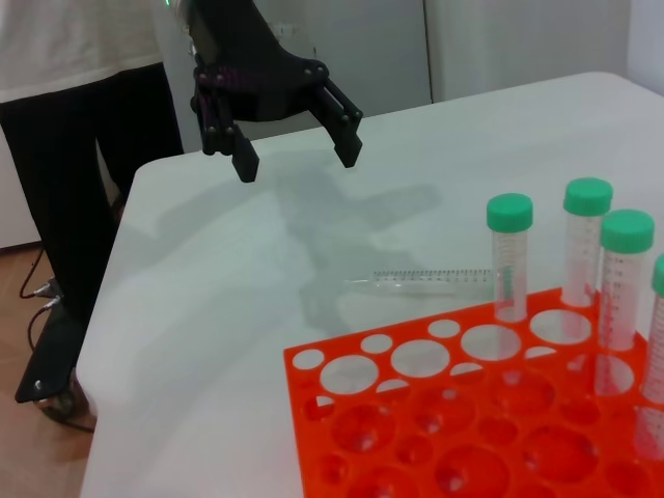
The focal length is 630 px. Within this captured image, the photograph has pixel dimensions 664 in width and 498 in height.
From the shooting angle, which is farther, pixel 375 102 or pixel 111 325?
pixel 375 102

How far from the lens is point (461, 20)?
5.200 ft

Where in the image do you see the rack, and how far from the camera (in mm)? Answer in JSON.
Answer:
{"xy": [357, 455], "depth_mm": 269}

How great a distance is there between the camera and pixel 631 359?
0.29 m

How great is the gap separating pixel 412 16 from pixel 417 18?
0.02 m

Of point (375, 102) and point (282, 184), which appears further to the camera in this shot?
point (375, 102)

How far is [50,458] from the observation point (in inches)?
58.23

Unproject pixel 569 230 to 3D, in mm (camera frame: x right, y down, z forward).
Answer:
(113, -10, 311)

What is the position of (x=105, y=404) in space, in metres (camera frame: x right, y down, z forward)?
(-0.151, 0.099, 0.409)

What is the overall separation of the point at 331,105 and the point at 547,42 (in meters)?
0.83

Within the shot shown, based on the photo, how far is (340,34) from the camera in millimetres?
1933

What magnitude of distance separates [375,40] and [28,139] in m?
1.14

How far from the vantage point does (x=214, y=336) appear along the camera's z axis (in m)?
0.46

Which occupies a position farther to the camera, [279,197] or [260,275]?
[279,197]

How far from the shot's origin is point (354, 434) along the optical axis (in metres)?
0.29

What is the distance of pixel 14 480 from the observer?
4.705 ft

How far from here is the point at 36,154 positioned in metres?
1.17

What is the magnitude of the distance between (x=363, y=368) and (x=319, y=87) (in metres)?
0.19
